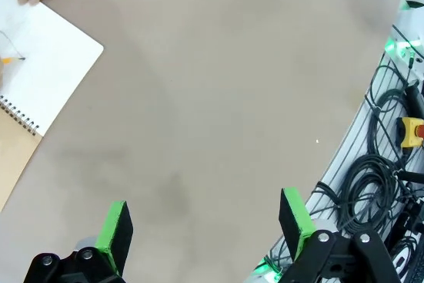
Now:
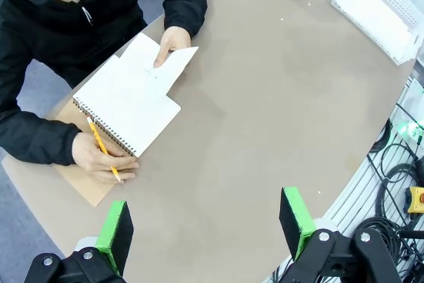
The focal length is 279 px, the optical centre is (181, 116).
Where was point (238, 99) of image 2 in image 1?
[190, 13]
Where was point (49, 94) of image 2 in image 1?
out of view
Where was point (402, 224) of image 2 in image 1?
[395, 158]
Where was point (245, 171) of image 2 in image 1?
[212, 123]
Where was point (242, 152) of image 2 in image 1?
[204, 94]
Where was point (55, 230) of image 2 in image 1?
out of view
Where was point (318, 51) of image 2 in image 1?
out of view
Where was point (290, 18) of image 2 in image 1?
out of view
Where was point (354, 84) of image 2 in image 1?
out of view
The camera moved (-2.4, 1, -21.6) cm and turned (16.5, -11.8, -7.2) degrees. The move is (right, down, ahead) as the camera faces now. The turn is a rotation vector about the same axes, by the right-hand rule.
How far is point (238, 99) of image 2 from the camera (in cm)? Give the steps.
Same point in image 1: (190, 13)
Lens distortion: too large to triangulate
Depth ≈ 59.6 cm
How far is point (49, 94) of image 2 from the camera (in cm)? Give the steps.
Same point in image 1: out of view, so can't triangulate
Depth ≈ 155.2 cm
